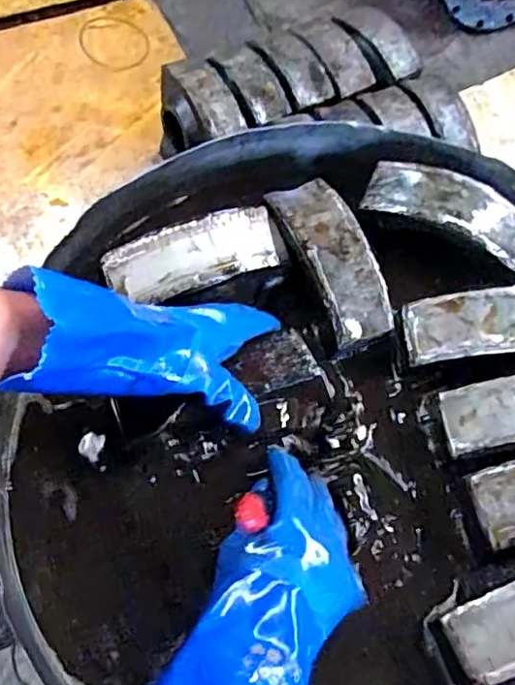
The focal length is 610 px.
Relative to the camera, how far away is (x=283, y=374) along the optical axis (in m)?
0.513

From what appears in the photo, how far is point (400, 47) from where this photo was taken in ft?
3.174

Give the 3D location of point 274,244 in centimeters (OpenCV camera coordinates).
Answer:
(1.4, -8.5, 56.0)

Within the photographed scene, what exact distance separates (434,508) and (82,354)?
1.050 ft

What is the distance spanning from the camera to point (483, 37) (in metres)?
1.246

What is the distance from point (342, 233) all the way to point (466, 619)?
32.4 cm

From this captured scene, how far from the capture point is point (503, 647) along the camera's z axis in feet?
1.397

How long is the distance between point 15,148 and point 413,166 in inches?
28.64

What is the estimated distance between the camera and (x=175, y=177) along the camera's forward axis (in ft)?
1.861

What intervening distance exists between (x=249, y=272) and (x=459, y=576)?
30.2cm

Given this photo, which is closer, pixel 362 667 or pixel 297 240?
pixel 362 667

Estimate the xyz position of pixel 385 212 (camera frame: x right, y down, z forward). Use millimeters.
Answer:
(114, -114, 571)

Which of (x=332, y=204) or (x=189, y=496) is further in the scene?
(x=332, y=204)

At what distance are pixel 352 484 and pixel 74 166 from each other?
30.27 inches

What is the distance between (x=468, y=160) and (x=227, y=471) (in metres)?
0.367

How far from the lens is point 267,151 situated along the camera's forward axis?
23.44 inches

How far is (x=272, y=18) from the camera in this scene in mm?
1235

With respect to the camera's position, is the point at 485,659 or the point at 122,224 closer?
the point at 485,659

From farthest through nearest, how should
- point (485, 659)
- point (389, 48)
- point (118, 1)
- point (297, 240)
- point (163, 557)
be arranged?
point (118, 1), point (389, 48), point (297, 240), point (163, 557), point (485, 659)

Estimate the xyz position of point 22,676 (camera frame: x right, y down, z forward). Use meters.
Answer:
(-0.281, 0.401, 0.686)

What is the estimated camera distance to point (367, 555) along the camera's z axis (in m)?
0.496

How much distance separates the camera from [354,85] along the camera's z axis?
94.4 cm

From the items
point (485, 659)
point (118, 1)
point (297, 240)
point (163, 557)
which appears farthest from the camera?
point (118, 1)
